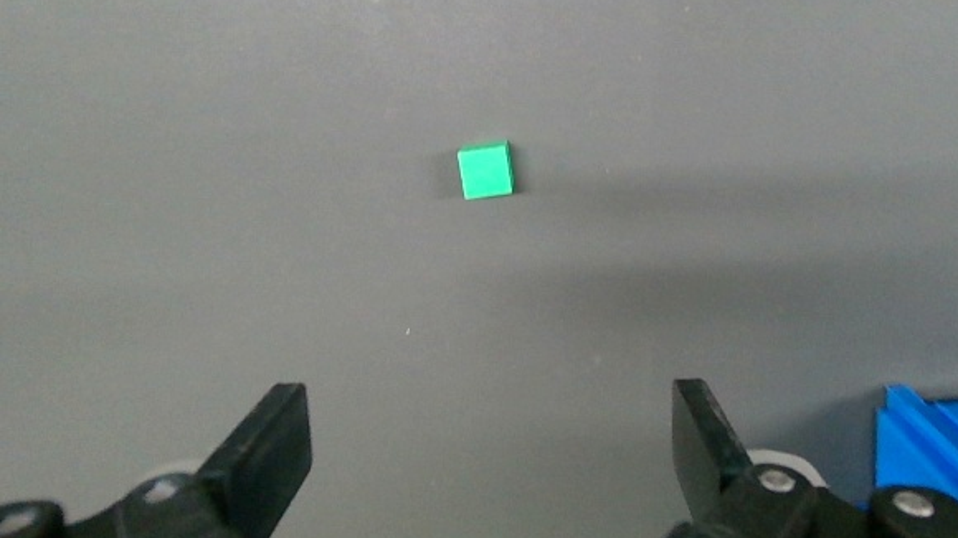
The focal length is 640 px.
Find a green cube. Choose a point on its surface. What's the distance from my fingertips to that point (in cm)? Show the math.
Where the fingertips would meet: at (493, 425), depth ≈ 16.4 cm
Green cube: at (486, 169), depth ≈ 47.1 cm
Ahead = object depth - fingertip depth = 47.1 - 16.4 = 30.7 cm
Right of the fingertips ≈ -2.4 cm
Down from the fingertips ≈ -7.3 cm
Total distance = √(ahead² + right² + down²) = √(30.7² + (-2.4)² + (-7.3)²) = 31.6 cm
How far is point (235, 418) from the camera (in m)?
0.55
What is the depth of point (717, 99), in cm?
49.2
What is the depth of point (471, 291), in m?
0.52
